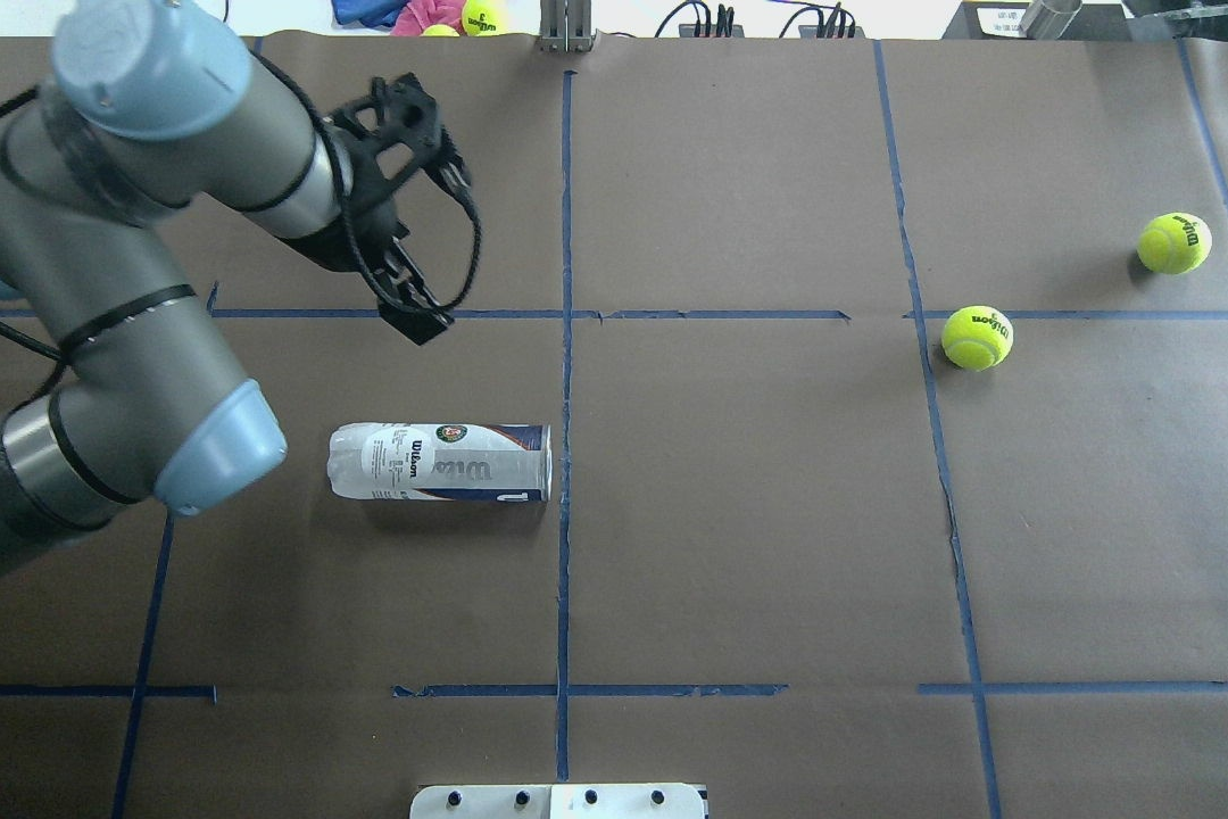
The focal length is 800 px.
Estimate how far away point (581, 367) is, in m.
0.875
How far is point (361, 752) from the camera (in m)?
0.736
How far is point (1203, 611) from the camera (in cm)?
79.0
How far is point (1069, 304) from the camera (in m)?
0.904
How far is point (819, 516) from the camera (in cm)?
81.8
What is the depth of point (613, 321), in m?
0.897
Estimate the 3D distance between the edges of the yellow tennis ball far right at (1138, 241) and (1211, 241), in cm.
6.8
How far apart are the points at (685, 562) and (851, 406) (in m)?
0.253
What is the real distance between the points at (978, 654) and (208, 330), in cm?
73.1
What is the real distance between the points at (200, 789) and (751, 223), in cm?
81.3
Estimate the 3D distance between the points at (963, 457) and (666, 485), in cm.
31.6
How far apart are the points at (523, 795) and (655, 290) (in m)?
0.535
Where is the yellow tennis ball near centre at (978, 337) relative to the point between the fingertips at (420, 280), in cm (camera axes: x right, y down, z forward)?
54.7, 3.4, 15.1
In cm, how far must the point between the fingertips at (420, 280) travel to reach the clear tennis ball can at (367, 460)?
19.3
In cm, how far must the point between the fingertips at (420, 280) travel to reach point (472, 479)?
21.1
